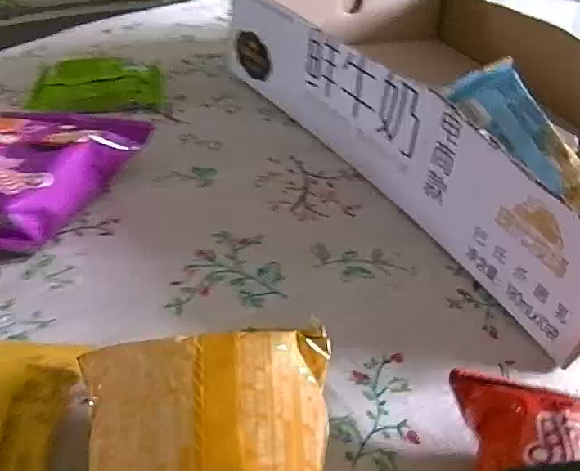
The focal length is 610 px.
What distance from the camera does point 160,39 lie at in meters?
0.453

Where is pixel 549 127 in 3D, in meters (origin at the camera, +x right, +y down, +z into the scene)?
(0.118, -0.054, 0.259)

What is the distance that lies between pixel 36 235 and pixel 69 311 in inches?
1.25

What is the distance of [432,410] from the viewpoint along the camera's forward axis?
19.9 cm

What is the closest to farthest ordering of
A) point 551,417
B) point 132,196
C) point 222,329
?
point 551,417 → point 222,329 → point 132,196

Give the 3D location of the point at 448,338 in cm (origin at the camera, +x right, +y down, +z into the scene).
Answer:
(6.1, 3.7, 22.6)

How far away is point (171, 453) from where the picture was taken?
110 mm

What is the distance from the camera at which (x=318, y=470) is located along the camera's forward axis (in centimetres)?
12.2

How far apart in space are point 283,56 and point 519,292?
179mm

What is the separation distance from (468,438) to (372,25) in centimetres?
32.0

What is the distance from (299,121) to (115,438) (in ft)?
0.817

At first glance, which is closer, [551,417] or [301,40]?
[551,417]

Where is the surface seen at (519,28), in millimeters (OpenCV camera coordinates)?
(165, -154, 399)

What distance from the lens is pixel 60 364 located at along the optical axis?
175 millimetres

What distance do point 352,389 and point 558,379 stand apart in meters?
0.088

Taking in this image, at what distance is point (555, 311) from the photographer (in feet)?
0.715

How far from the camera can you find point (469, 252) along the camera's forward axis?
0.252 meters

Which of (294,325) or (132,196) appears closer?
(294,325)

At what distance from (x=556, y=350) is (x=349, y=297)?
8.6 cm

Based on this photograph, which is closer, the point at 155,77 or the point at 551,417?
the point at 551,417

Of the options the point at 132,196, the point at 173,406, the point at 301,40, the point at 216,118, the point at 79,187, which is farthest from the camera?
the point at 216,118

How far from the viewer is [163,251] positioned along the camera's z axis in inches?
9.52

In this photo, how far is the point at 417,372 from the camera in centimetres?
21.1
